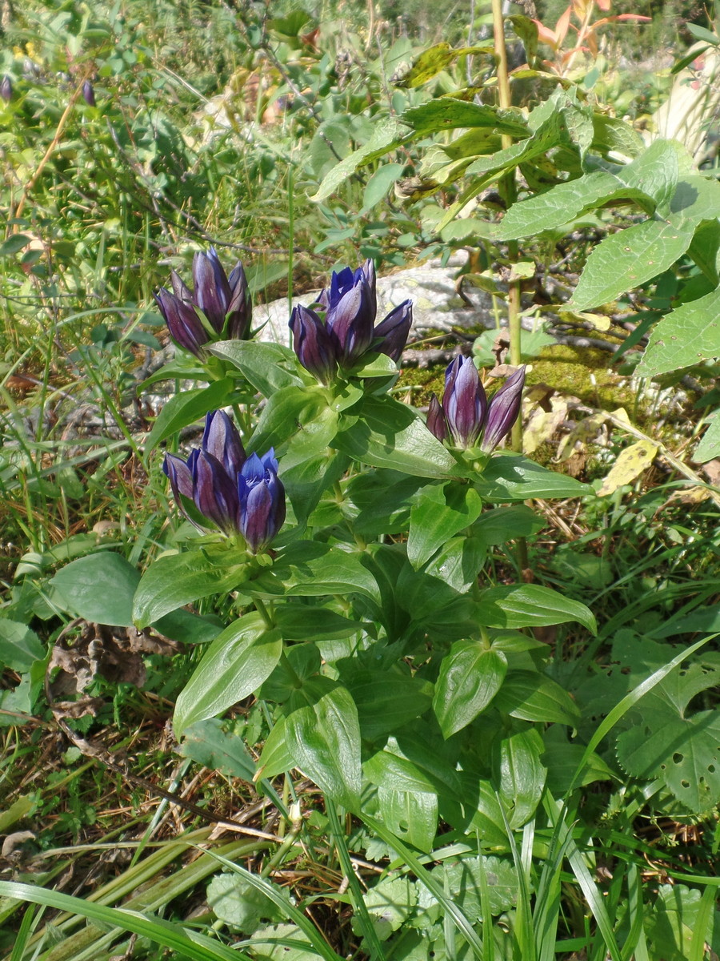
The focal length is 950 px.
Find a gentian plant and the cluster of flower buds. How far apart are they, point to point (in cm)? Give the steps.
Gentian plant: at (365, 572), depth ~ 53.2 cm
Cluster of flower buds: at (230, 484), depth ~ 52.8 cm
Gap across the image ~ 9.0 cm
Depth gap = 53.2 - 52.8 = 0.4 cm
Distance = sqrt(gap across the image**2 + depth gap**2) = sqrt(9.0**2 + 0.4**2) = 9.0 cm
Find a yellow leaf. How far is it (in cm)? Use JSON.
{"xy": [628, 466], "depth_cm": 84.7}
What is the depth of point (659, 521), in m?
0.856
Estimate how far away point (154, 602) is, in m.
0.509
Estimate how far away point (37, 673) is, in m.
0.718
